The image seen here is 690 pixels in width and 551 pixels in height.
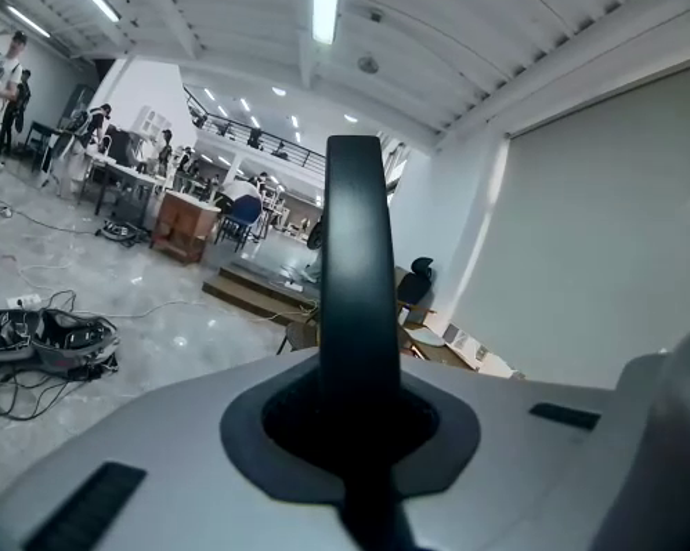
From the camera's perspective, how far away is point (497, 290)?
1.346 meters

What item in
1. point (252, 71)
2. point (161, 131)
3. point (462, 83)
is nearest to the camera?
point (462, 83)

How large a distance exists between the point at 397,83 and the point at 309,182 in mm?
3005

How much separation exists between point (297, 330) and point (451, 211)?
1.718 metres

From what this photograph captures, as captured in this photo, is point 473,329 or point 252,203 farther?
point 252,203

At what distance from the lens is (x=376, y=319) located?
0.071m

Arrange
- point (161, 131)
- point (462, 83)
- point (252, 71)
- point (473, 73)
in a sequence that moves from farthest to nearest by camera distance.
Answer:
point (161, 131) > point (252, 71) > point (462, 83) > point (473, 73)

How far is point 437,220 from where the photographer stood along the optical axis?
204.9 cm

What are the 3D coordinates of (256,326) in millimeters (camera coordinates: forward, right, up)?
(1849, -804, -484)

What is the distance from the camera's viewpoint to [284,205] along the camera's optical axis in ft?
15.063

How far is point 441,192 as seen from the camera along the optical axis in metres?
2.116

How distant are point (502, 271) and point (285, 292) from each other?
2140 mm

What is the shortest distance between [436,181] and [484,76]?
1287mm

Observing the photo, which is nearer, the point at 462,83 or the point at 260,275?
the point at 462,83

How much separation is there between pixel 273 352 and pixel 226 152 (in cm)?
466.3

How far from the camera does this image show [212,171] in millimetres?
4037

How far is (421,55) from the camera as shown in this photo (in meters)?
1.244

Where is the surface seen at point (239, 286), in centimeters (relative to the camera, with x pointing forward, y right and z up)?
(222.6, -117.4, -14.7)

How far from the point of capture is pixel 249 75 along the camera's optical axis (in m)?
1.867

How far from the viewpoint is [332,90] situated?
81.29 inches

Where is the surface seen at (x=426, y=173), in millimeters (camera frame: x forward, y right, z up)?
(2636, 1170, 1422)

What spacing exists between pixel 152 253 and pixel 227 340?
65.84 inches

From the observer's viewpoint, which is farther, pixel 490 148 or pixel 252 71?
pixel 252 71
